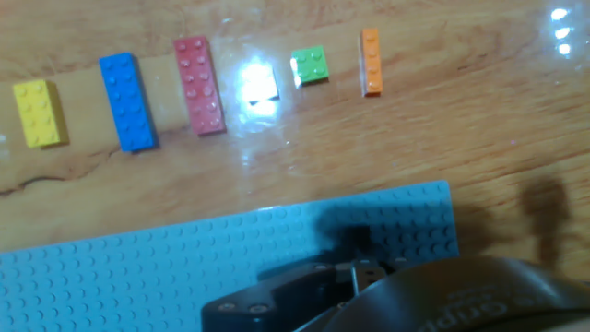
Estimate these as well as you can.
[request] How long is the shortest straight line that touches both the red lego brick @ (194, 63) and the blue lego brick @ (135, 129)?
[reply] ~1.9 centimetres.
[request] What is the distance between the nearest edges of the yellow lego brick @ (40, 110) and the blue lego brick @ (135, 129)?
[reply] ~2.7 centimetres.
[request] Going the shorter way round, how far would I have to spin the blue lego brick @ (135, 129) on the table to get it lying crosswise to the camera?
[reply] ~76 degrees.
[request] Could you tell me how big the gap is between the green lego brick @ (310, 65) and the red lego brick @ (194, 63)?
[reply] ~4.0 centimetres.
